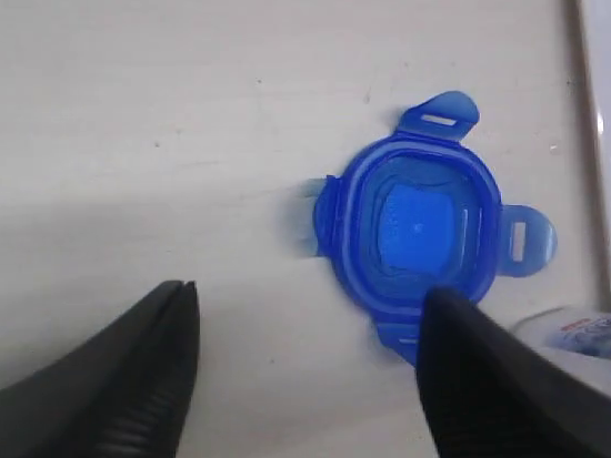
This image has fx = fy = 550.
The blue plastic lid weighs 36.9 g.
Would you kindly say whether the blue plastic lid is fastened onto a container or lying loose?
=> The blue lid is lying loose on the surface.
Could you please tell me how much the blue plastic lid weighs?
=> 36.9 g
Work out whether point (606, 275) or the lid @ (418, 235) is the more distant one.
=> Point (606, 275) is deeper.
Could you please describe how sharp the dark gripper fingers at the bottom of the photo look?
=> Blurry and out of focus
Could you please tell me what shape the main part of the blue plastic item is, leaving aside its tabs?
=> Square with rounded corners
